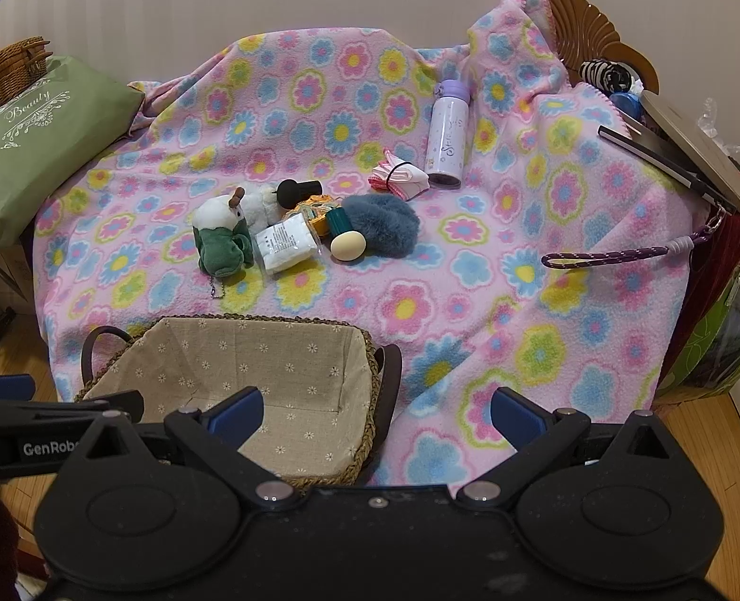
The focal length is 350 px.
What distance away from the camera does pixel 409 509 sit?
5.3 centimetres

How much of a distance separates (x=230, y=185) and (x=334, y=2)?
394mm

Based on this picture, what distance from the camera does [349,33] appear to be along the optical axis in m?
0.49

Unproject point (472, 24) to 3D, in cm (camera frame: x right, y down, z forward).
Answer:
(18.3, -50.9, 48.4)

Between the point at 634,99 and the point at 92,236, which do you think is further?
the point at 92,236

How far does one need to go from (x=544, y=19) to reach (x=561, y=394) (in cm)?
61.9

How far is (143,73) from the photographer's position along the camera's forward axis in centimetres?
54.5

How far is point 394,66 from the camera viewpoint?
516 mm

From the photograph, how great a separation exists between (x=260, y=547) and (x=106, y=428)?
55mm

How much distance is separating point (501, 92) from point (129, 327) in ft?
2.10

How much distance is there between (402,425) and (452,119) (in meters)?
0.48

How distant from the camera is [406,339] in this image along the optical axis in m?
0.34

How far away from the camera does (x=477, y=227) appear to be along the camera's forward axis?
45.5 cm

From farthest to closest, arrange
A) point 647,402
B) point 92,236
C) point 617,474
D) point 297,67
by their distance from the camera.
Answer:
point 297,67 → point 92,236 → point 647,402 → point 617,474

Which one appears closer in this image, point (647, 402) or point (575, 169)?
point (647, 402)

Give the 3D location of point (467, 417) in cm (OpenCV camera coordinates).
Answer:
(9.0, 10.8, 30.7)

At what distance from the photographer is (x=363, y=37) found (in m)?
0.49

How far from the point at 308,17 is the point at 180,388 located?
645 millimetres

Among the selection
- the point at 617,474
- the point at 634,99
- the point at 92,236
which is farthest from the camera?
the point at 92,236

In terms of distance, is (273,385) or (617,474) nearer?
(617,474)

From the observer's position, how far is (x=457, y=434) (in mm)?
297

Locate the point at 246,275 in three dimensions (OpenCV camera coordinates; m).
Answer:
(-0.135, -0.028, 0.371)

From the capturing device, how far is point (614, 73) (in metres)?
0.32
